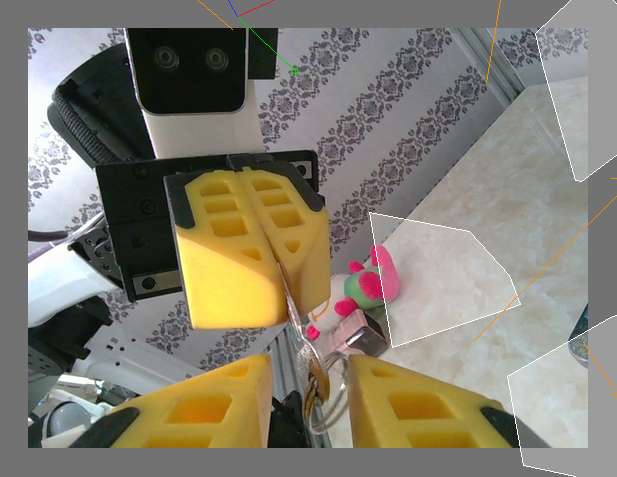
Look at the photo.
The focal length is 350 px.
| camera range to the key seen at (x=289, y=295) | 0.095 m |
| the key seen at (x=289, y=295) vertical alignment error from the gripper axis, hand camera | up by 0.018 m |
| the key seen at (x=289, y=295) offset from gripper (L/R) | left by 0.006 m |
